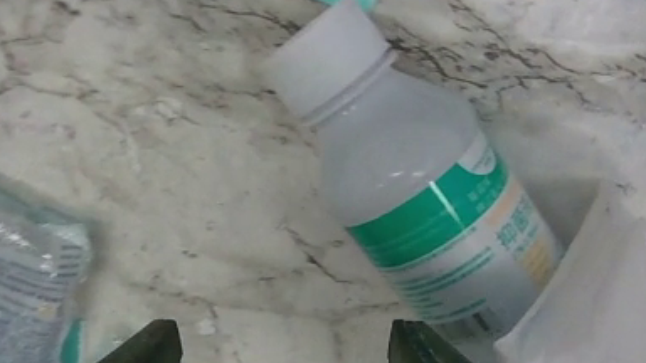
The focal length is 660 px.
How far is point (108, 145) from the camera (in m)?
0.199
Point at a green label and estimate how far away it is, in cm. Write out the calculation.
Location: (421, 226)
Opposite edges: (367, 255), (507, 171)
Span in the image = sqrt((507 - 367)**2 + (255 - 171)**2) = 163 px
Actual span ~ 4.0 cm
Depth = focal length * actual span / span in the image = 660 * 4.0 / 163 = 16.2 cm
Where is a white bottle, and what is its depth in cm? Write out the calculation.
Location: (418, 187)
Opposite edges: (300, 34), (525, 312)
Span in the image = sqrt((525 - 300)**2 + (312 - 34)**2) = 358 px
Actual span ~ 8.6 cm
Depth = focal length * actual span / span in the image = 660 * 8.6 / 358 = 15.9 cm
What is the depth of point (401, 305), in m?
0.215
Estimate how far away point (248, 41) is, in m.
0.185
